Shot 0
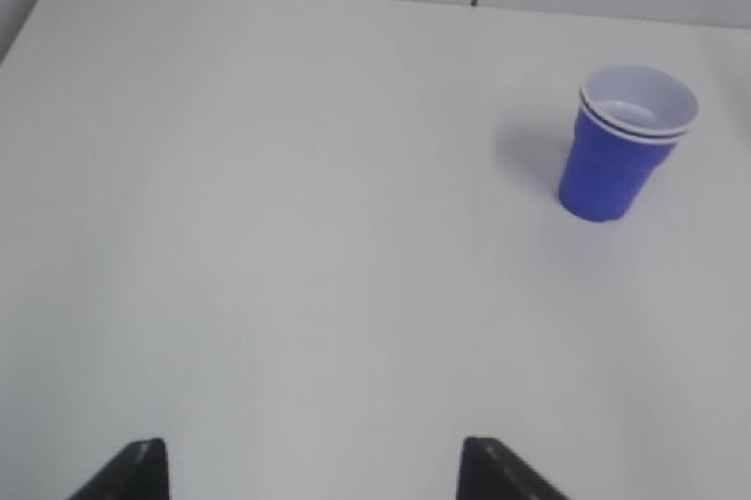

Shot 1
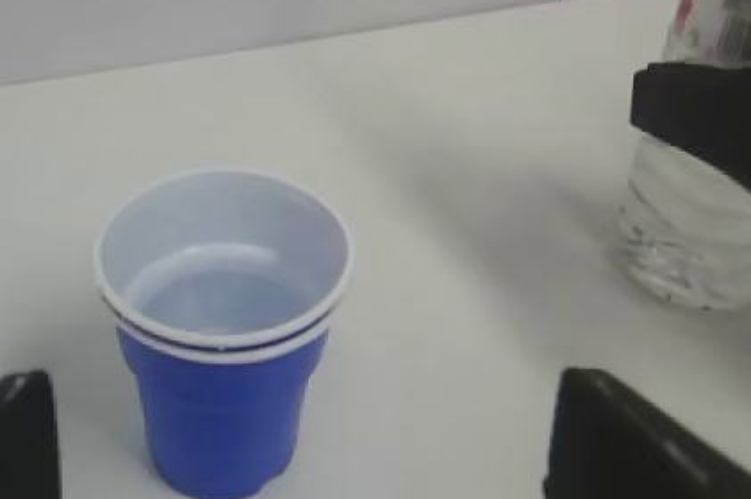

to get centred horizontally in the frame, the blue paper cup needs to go right.
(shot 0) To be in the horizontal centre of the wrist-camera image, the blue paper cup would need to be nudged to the left.
